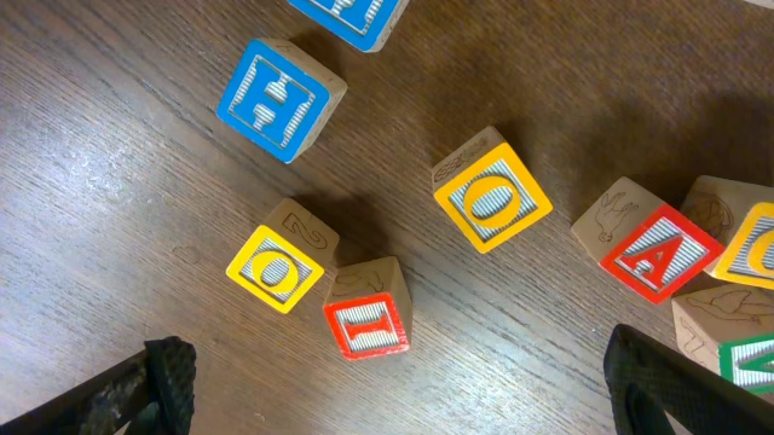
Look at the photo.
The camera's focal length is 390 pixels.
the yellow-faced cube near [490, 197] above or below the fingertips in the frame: above
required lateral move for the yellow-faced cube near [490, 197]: right
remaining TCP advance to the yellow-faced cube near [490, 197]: 5.2 centimeters
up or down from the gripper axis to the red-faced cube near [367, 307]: down
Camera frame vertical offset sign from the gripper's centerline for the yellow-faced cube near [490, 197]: up
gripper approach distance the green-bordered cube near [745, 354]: 3.9 centimeters
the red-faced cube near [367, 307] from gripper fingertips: 6.2 centimeters
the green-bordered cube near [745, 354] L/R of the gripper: right
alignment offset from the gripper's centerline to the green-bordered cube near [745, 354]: 13.7 centimeters right / 3.9 centimeters down
